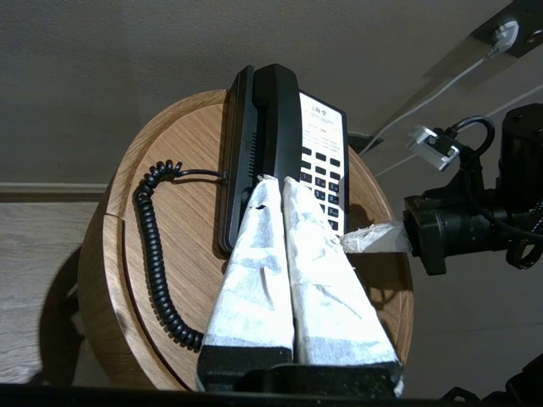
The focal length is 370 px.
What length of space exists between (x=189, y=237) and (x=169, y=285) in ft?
0.169

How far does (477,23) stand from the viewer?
0.595m

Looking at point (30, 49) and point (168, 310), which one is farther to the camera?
point (30, 49)

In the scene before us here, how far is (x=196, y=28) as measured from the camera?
1.503 ft

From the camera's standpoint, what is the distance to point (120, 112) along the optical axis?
58.1cm

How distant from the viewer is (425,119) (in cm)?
91.0

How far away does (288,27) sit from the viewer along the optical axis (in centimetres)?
49.9

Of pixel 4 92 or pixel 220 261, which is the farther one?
pixel 4 92

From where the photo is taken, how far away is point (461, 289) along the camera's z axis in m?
1.037

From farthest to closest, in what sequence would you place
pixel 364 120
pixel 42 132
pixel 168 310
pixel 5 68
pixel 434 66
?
1. pixel 364 120
2. pixel 434 66
3. pixel 42 132
4. pixel 5 68
5. pixel 168 310

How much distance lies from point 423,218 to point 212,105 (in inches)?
10.08

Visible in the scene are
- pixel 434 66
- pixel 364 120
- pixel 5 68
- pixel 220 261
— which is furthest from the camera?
pixel 364 120

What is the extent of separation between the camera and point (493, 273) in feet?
3.179

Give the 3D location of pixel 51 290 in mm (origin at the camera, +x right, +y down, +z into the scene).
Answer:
(-483, 192, 770)

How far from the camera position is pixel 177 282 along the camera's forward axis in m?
0.330

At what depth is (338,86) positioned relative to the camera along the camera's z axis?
2.195 ft

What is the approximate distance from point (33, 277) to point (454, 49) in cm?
93.5

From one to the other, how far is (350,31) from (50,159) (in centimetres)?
55.9

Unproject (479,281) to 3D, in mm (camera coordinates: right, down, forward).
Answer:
(544, 205, 997)

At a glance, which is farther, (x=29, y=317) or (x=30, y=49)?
(x=29, y=317)

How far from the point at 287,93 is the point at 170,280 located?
0.722 feet

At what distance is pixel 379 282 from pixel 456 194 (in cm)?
17.9

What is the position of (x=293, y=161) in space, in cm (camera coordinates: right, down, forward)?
(2.2, -4.1, 36.4)
